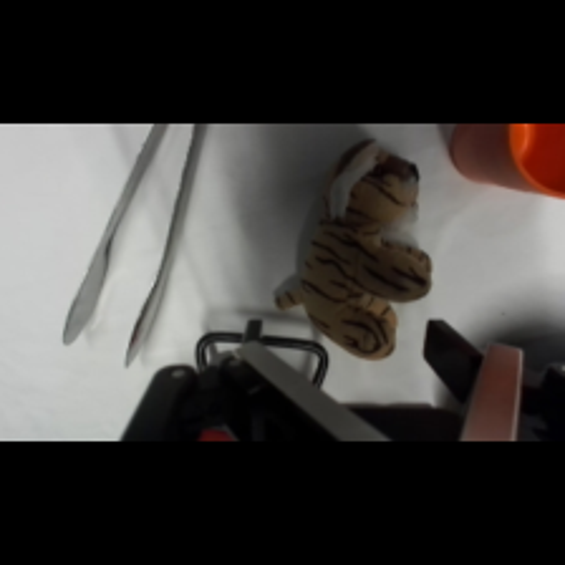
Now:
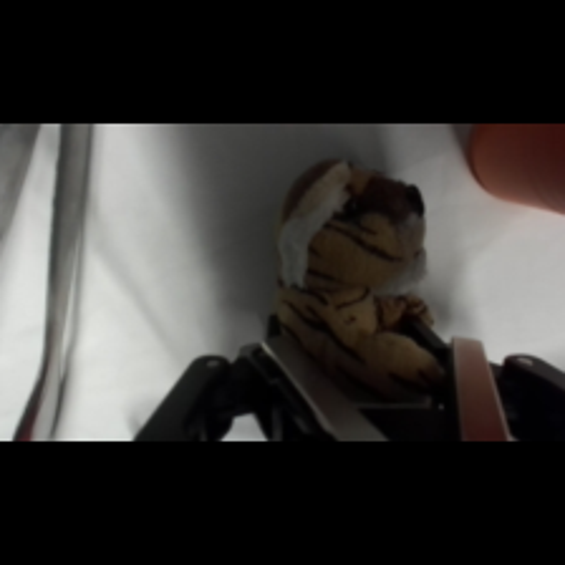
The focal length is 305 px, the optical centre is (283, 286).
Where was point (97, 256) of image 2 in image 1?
[197, 202]
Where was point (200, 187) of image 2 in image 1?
[271, 160]
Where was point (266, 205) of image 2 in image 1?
[313, 175]
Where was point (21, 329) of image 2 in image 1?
[139, 250]
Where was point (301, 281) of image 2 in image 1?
[343, 213]
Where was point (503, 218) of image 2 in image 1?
[469, 194]
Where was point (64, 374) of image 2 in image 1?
[165, 286]
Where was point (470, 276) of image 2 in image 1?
[446, 232]
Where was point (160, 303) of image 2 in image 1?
[235, 238]
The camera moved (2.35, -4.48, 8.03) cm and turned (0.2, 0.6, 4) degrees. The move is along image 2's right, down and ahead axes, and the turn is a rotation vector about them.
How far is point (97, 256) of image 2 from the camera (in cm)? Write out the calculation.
Same point in image 1: (197, 202)
Lens distortion: small
Without the rotation = (197, 202) rotated by (-0.2, -0.6, -4) degrees = (188, 209)
Parallax in x = 188 - 97 = 91 px
Pixels from centre = 188 - 283 = -95 px
Depth = (focal length * move right - pixels from centre * move ahead) / parallax = (305 * 2.35 - (-95) * 8.03) / 91 = (716.75 - (-762.85)) / 91 = 1479.6 / 91 = 16.3 cm
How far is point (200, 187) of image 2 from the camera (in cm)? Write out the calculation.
Same point in image 1: (271, 160)
Lens distortion: small
Without the rotation = (271, 160) rotated by (-0.2, -0.6, -4) degrees = (259, 162)
Parallax in x = 259 - 200 = 59 px
Pixels from centre = 259 - 283 = -24 px
Depth = (focal length * move right - pixels from centre * move ahead) / parallax = (305 * 2.35 - (-24) * 8.03) / 59 = (716.75 - (-192.72)) / 59 = 909.47 / 59 = 15.4 cm
